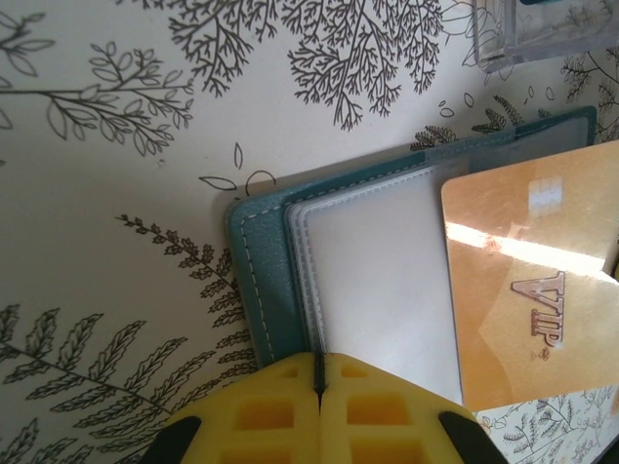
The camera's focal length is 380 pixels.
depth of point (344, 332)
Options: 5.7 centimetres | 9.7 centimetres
9.7 centimetres
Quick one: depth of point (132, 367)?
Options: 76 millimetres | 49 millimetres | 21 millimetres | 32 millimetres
76 millimetres
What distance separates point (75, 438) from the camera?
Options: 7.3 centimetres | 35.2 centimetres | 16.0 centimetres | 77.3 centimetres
7.3 centimetres
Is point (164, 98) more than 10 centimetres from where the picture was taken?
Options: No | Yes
No
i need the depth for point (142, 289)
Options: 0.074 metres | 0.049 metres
0.074 metres
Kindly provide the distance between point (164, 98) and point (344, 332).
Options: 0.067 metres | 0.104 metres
0.067 metres
